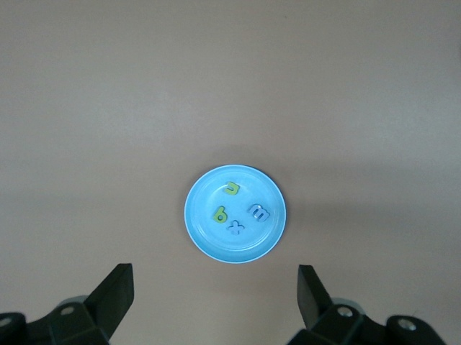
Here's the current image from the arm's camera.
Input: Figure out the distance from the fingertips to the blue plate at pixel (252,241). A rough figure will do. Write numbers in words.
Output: Forty-two centimetres
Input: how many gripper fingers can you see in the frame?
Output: Two gripper fingers are visible.
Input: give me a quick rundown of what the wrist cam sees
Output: A round blue plate sits on a plain greyish-beige surface, with a few small character-shaped pieces on it, some yellow-green and some blue. Two black gripper fingers come in from the bottom corners. The rest of the surface looks empty.
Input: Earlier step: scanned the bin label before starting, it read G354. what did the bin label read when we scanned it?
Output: It read G354.
